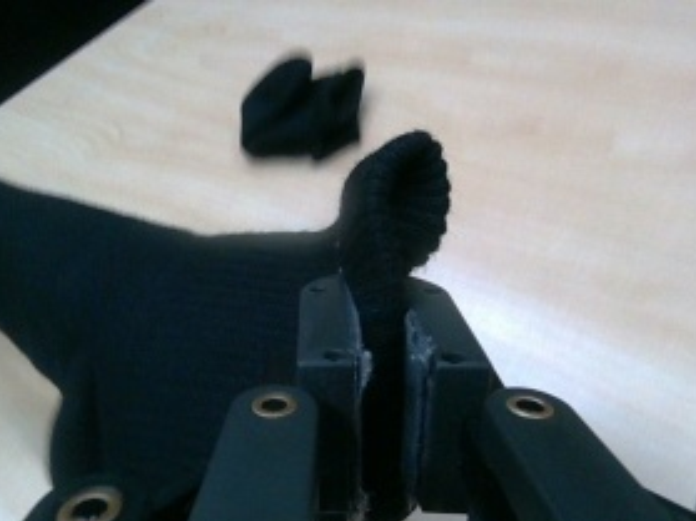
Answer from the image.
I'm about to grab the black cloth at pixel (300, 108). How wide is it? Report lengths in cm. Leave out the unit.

7.5

